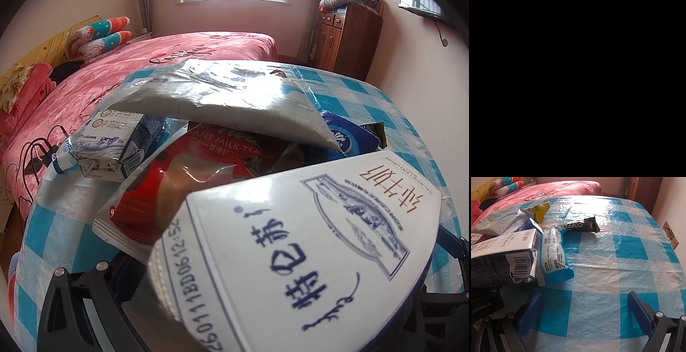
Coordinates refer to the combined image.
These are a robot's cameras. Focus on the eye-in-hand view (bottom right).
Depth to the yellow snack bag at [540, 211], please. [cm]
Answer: Approximately 21.0 cm
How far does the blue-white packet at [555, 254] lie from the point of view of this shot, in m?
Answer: Approximately 0.120 m
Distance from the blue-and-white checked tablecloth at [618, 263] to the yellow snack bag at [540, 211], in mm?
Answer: Approximately 207 mm
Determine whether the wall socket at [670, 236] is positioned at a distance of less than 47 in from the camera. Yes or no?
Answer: Yes
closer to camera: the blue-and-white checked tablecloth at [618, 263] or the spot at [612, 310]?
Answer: The spot at [612, 310]
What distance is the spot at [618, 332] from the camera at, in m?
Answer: Approximately 0.087 m
